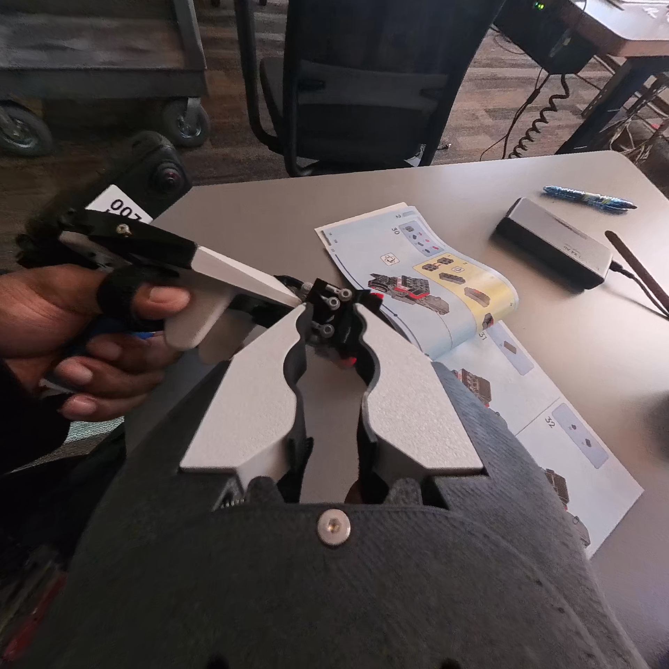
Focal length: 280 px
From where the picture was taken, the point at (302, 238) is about 30.2 cm away.
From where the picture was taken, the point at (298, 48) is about 61.5 cm away.
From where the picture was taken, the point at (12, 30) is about 122.2 cm away.
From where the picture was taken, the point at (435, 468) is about 6.4 cm away.
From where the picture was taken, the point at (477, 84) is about 225.6 cm away.
